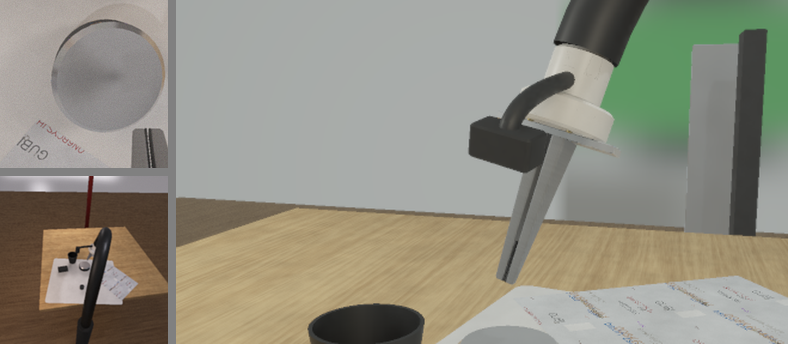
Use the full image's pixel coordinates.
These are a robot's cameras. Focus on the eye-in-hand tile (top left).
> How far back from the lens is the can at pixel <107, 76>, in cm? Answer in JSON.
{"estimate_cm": 16.1}
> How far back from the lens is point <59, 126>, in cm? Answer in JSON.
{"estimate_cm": 21.2}
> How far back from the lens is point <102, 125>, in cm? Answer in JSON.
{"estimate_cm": 17.4}
